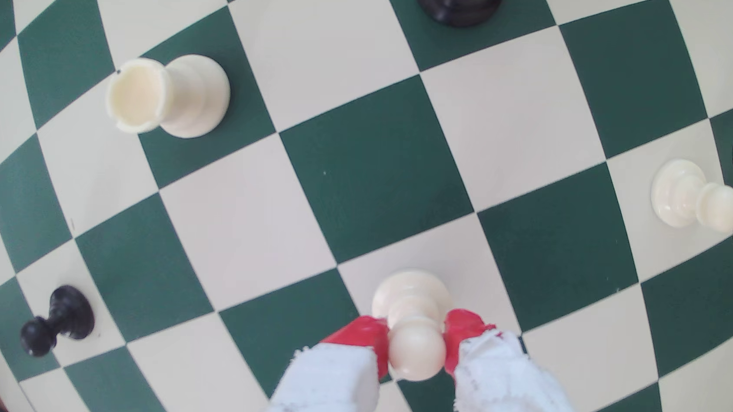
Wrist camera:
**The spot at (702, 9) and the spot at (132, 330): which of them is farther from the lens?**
Looks like the spot at (132, 330).

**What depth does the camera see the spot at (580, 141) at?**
Roughly 4.9 inches from the viewpoint.

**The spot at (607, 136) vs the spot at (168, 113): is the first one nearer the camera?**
no

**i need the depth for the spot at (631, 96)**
4.8 inches or so.

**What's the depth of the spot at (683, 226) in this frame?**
5.0 inches, roughly.

